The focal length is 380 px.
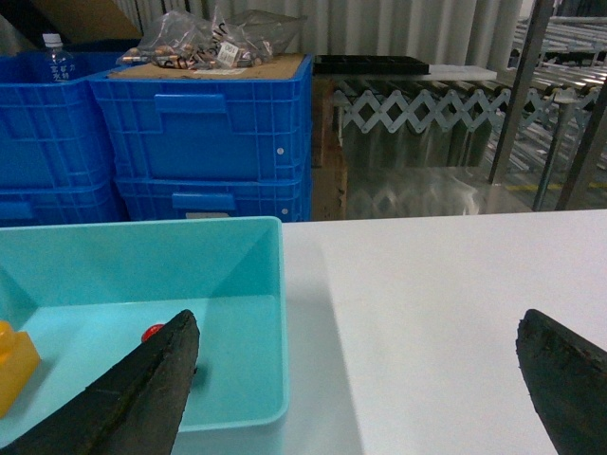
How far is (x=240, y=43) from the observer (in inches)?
29.38

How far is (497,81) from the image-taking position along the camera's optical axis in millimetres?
1551

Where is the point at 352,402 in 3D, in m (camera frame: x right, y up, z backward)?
(0.038, -0.143, -0.328)

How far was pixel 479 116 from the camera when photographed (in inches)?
58.15

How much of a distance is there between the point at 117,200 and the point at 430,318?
54.3 centimetres

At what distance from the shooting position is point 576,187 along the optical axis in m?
0.986

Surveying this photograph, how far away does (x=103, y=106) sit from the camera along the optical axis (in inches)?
22.49

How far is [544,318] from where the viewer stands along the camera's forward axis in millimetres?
91

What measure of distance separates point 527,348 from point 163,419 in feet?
0.291

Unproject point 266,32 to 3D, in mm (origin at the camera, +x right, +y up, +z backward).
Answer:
(-91, 436, -800)

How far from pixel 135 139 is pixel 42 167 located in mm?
143

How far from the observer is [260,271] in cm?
42.1

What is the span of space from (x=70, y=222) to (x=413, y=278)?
1.802 ft

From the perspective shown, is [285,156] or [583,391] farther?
[285,156]

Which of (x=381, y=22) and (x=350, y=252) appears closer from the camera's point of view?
(x=350, y=252)

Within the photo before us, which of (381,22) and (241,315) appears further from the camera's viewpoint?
(381,22)

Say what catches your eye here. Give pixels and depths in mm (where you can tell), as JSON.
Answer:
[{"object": "shelf", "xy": [514, 105], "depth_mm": 1220}, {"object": "red block", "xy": [153, 332]}]

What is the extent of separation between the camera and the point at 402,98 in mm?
1419
